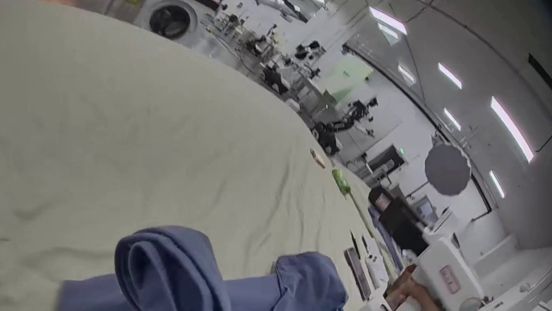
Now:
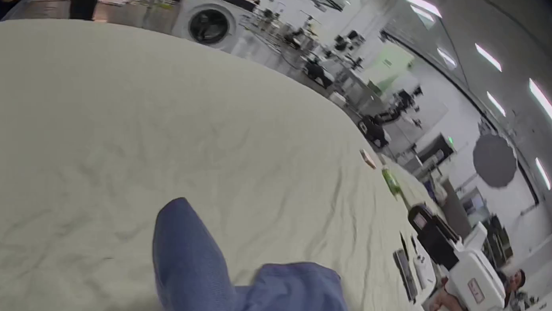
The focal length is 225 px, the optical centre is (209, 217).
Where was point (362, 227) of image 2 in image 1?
[310, 222]
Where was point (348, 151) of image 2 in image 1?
[297, 148]
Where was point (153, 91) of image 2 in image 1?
[92, 69]
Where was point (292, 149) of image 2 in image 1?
[237, 138]
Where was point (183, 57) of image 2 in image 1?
[134, 42]
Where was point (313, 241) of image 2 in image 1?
[255, 233]
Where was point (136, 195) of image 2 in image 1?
[50, 170]
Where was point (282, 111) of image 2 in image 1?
[230, 102]
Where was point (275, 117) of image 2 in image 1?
[221, 107]
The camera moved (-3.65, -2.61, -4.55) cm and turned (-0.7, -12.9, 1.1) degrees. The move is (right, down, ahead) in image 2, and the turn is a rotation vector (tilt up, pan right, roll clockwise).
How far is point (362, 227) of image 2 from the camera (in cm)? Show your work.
Match in image 1: (310, 222)
Lens distortion: too large to triangulate
Estimated depth ≈ 52.0 cm
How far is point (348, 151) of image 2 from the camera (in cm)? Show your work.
Match in image 1: (297, 148)
Lens distortion: too large to triangulate
Estimated depth ≈ 76.8 cm
